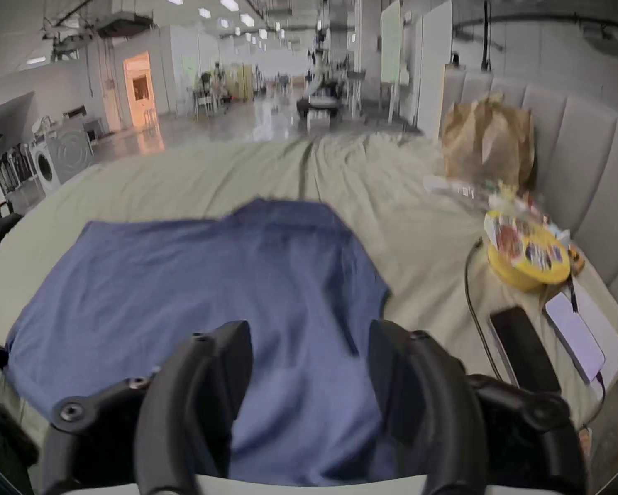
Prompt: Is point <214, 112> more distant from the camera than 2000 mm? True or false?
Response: true

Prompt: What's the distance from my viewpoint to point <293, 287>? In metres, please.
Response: about 0.324 m

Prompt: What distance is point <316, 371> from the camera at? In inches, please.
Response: about 9.2 in

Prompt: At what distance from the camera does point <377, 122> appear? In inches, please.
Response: about 131.5 in

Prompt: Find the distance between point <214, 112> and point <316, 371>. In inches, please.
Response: about 231.8 in

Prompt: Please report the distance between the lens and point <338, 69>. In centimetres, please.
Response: about 307.2 cm

